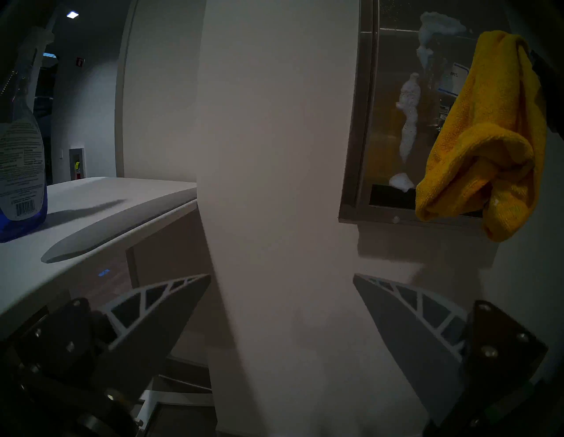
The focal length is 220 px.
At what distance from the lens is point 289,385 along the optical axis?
534mm

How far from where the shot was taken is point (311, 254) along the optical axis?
43.0cm

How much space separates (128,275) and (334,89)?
227.2 centimetres

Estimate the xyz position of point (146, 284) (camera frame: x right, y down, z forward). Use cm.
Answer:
(-56.4, 27.0, 83.6)

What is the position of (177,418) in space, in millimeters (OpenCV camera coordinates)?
(-464, 892, 768)

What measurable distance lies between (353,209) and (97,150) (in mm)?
3255

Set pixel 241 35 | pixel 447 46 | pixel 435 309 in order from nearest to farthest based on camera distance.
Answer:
pixel 435 309
pixel 447 46
pixel 241 35

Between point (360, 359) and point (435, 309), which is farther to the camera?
point (360, 359)

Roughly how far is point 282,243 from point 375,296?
342 millimetres

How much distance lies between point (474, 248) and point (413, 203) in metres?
0.216

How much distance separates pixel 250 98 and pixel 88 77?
3.387 m

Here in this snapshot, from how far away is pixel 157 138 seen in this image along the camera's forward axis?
660 mm

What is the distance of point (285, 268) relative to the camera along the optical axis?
0.444 metres

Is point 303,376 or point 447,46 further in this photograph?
point 303,376

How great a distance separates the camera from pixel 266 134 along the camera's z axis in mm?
377

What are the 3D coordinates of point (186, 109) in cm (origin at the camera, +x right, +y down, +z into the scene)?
(-29.4, -34.1, 62.3)

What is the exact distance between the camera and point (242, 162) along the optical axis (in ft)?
1.295

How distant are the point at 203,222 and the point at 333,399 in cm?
59.4

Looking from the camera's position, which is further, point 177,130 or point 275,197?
point 177,130

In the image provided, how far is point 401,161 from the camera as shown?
319 mm

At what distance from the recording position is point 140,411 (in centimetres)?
74.9

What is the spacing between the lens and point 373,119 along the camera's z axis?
30.7 centimetres

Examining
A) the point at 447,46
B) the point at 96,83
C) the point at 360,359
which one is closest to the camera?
the point at 447,46
